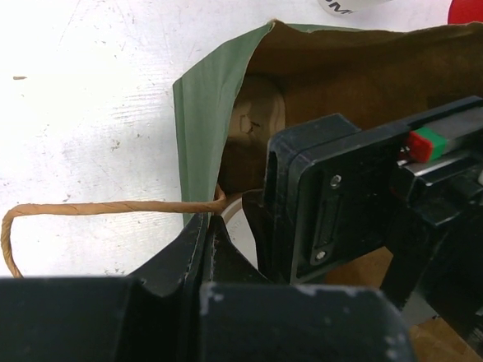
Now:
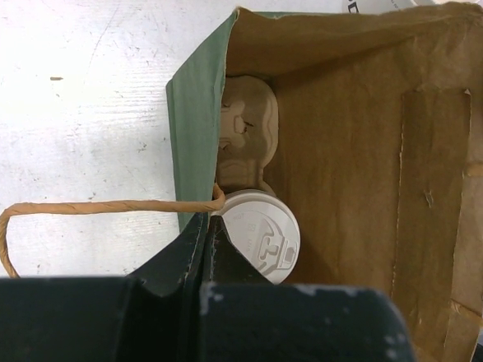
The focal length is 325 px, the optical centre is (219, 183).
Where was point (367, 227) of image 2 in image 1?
hidden
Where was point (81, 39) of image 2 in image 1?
[43, 35]
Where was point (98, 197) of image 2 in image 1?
[73, 199]
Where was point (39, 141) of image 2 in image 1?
[6, 144]
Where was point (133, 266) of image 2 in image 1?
[115, 267]
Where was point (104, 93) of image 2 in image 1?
[72, 91]
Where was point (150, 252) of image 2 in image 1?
[131, 252]
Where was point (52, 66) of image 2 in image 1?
[14, 64]
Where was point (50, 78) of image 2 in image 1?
[13, 78]
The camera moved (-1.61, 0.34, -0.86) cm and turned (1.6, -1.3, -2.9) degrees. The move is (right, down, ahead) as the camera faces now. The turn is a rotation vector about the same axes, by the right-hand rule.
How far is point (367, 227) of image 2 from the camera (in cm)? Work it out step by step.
In image 1: hidden, so can't triangulate
Depth by eye ≈ 23.1 cm
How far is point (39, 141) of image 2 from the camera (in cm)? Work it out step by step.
In image 1: (6, 144)
Lens distortion: small
Corrected for the turn = (6, 144) rotated by (-1.6, 1.3, 2.9) degrees = (19, 143)
Disparity in x = 19 - 39 = -20 px
Pixels from centre = 19 - 219 = -200 px
Depth = (focal length · move right - pixels from centre · move ahead) / disparity = (325 · (-1.61) - (-200) · (-0.86)) / (-20) = (-523.25 - 172) / (-20) = -695.25 / (-20) = 34.8 cm
